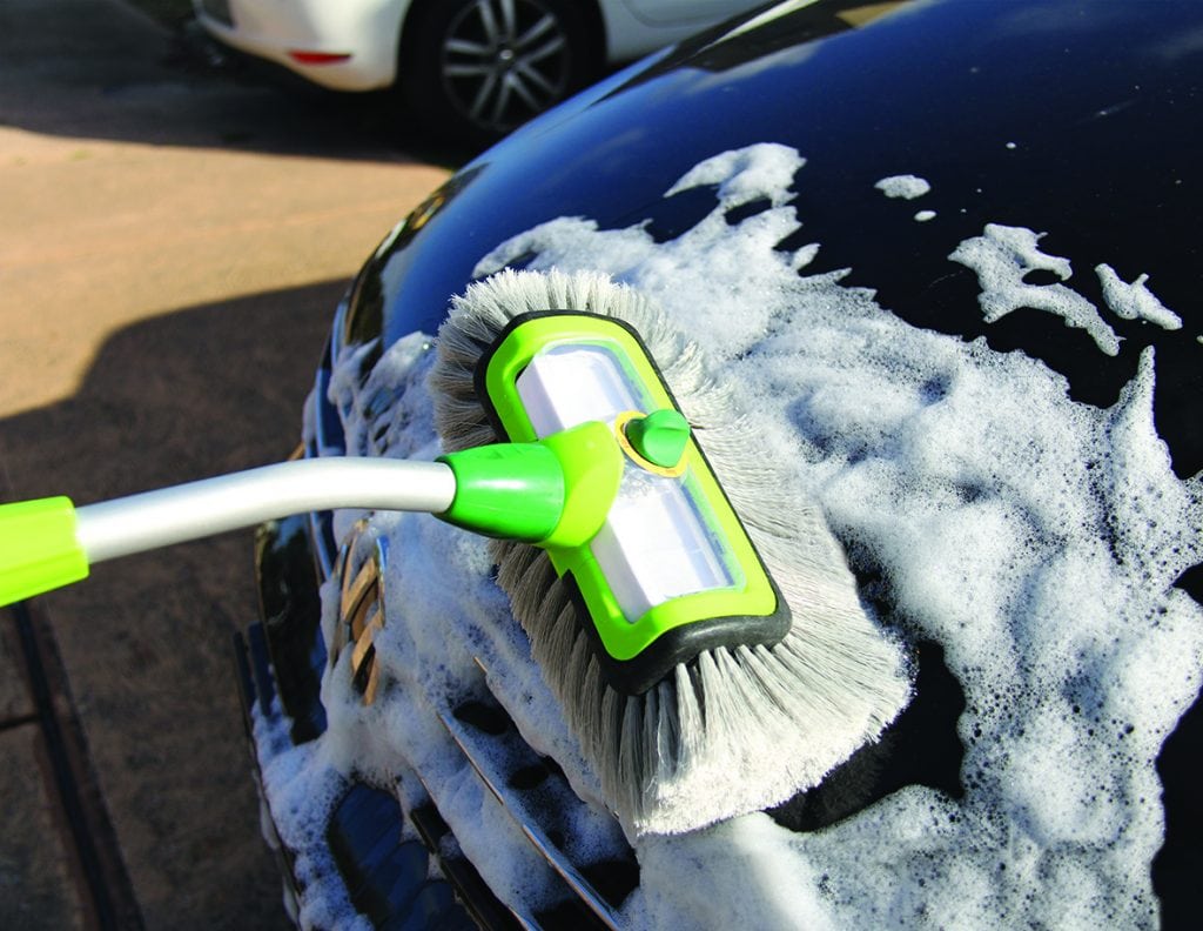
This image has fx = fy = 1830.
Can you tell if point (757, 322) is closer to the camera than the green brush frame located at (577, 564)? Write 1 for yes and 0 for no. 0
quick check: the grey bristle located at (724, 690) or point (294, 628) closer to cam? grey bristle located at (724, 690)
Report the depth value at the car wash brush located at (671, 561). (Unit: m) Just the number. 0.843
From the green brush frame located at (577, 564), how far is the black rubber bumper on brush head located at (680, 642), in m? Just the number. 0.071
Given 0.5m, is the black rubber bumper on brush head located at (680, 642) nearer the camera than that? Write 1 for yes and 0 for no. 0
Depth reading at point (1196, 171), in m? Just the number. 1.034
